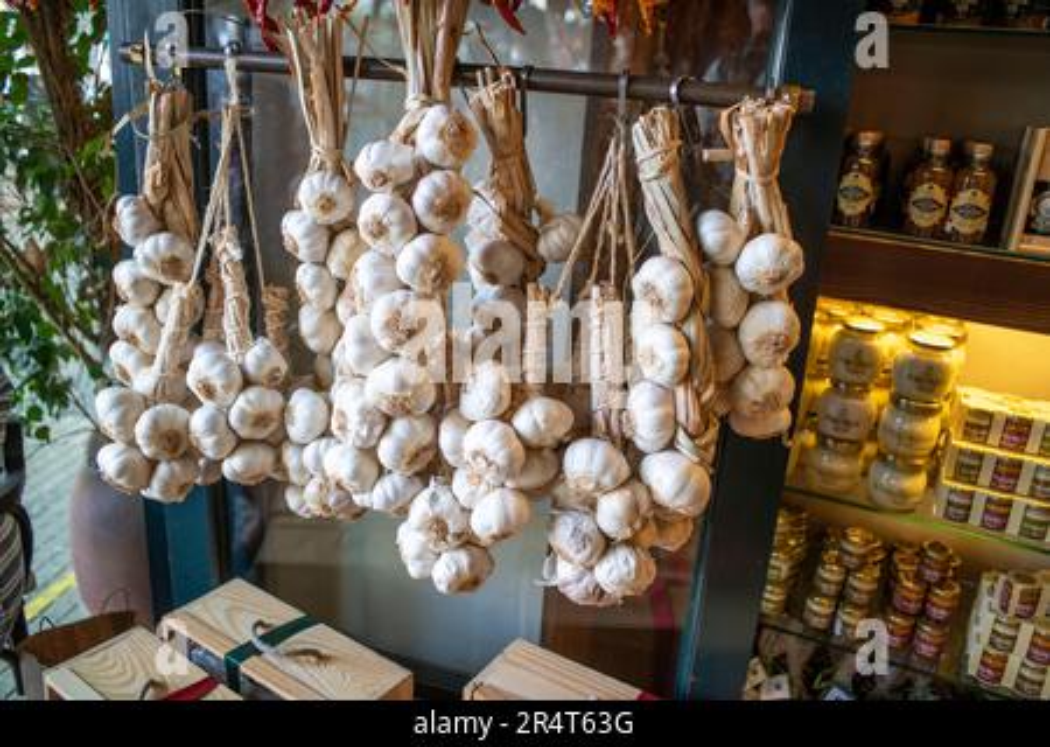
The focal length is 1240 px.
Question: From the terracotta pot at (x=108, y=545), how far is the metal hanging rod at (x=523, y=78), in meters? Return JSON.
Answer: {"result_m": 1.41}

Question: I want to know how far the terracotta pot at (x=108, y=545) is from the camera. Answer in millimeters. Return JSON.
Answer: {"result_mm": 2455}

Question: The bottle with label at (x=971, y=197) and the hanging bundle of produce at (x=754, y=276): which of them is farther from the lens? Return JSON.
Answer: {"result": "bottle with label"}

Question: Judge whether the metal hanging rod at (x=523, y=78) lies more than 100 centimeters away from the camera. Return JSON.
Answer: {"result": true}

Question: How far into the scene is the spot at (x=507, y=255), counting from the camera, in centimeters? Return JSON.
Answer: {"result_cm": 153}

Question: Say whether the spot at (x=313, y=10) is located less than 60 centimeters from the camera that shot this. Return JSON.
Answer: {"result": false}

